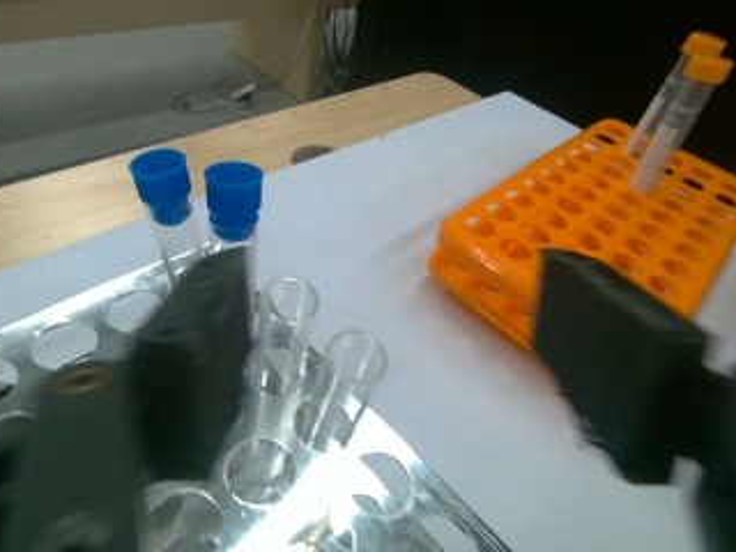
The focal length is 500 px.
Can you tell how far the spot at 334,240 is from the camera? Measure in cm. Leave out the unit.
31.9
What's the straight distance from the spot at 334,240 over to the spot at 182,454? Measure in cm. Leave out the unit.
24.9
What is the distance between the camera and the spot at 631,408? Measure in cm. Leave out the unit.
7.4
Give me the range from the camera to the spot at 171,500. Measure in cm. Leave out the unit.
12.4
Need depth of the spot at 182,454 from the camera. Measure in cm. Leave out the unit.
7.5
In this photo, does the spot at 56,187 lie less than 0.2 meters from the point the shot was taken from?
no
